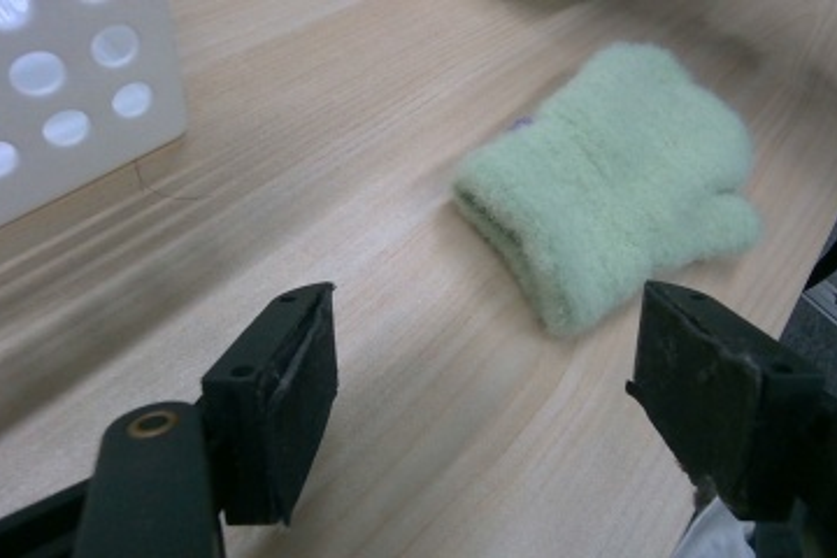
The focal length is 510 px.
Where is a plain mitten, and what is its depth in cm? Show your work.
Position in the image: (612, 210)
Edge pixels: (548, 96), (676, 268)
Apparent span = √((676 - 548)² + (268 - 96)²) = 214 px
Physical span ≈ 6.6 cm
Depth = focal length × physical span / apparent span = 510 × 6.6 / 214 = 15.7 cm
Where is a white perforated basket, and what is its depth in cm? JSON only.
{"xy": [47, 105], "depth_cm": 10.0}
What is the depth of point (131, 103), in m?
0.115
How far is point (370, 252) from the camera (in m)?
0.141
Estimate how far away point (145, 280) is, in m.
0.120
